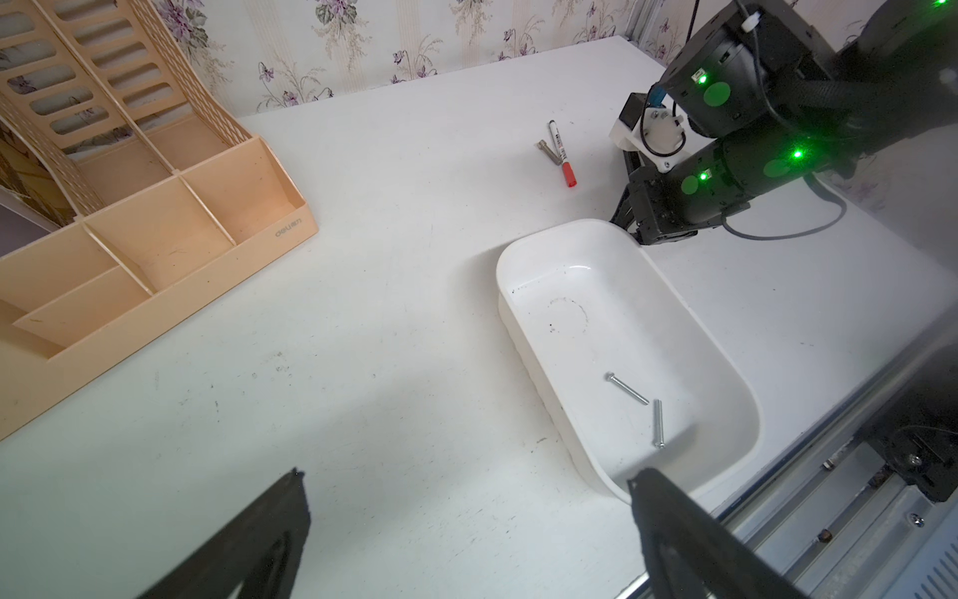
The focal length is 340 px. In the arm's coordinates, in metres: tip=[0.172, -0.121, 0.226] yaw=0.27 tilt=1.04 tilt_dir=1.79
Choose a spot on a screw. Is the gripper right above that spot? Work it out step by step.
Screw: pixel (610, 375)
Going straight down, the gripper lands at: (453, 510)
Offset right in the picture ≈ 0.157 m
Offset up in the picture ≈ 0.109 m
Picture right, in the arm's axes = (cos(yaw), sin(yaw)) = (cos(0.27), sin(0.27)) = (0.964, 0.267)
Picture up, in the arm's axes = (-sin(yaw), cos(yaw)) = (-0.267, 0.964)
Move = offset right × picture right + offset up × picture up = 0.157 × (0.964, 0.267) + 0.109 × (-0.267, 0.964) = (0.122, 0.147) m
Target = tip + move = (0.172, -0.121) + (0.122, 0.147) = (0.294, 0.026) m
Length of the move = √(0.122² + 0.147²) = 0.191 m
Lined up (within 0.02 m)? 0.191 ≥ 0.02, so no
